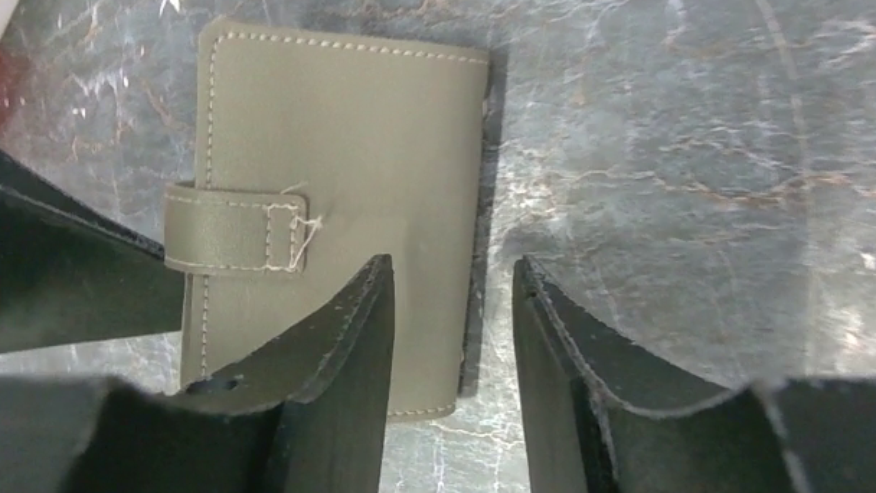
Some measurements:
Input: Is the card holder at <337, 116> past the 0.084 m mark from the gripper's fingertips when measured in a straight line? (yes/no)
Output: No
Input: Given the fingertips' 0.04 m straight-line range, does the strap at <235, 231> lie out of range? (yes/no)
Output: Yes
